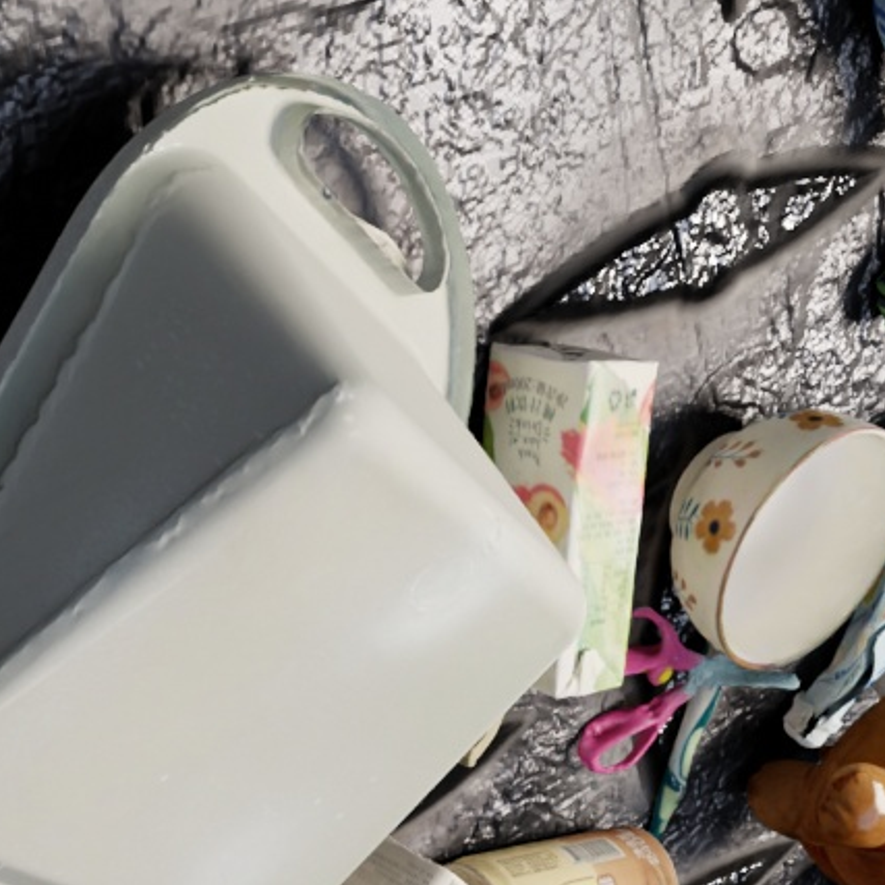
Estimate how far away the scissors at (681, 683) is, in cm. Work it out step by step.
Opposite edges: (635, 609), (798, 684)
Real size parallel to the image plane: about 8.2 cm
Size in pixels = sqrt((798 - 635)^2 + (684 - 609)^2) = 179 px
Focal length: about 1900 px
Distance = focal length * real size / size in pixels = 1900 * 8.2 / 179 = 87.0 cm
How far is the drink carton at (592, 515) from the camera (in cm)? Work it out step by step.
Opposite edges: (570, 348), (536, 691)
Real size parallel to the image plane: about 12.6 cm
Size in pixels = sqrt((570 - 536)^2 + (691 - 348)^2) = 345 px
Distance = focal length * real size / size in pixels = 1900 * 12.6 / 345 = 69.4 cm
